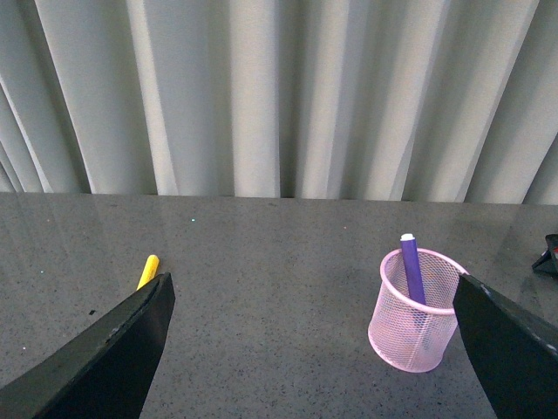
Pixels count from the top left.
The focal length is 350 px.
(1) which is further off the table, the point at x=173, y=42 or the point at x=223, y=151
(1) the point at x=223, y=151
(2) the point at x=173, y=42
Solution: (2) the point at x=173, y=42
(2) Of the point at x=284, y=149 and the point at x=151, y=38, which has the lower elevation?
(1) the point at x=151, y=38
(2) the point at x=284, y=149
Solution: (2) the point at x=284, y=149
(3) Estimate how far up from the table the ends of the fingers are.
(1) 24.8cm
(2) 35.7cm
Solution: (1) 24.8cm
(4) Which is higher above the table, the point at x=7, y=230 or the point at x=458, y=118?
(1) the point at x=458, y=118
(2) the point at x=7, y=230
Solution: (1) the point at x=458, y=118
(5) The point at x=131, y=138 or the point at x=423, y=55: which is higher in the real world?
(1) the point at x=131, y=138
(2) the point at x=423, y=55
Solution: (2) the point at x=423, y=55
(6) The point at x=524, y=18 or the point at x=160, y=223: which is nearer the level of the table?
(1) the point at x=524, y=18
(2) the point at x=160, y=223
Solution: (2) the point at x=160, y=223
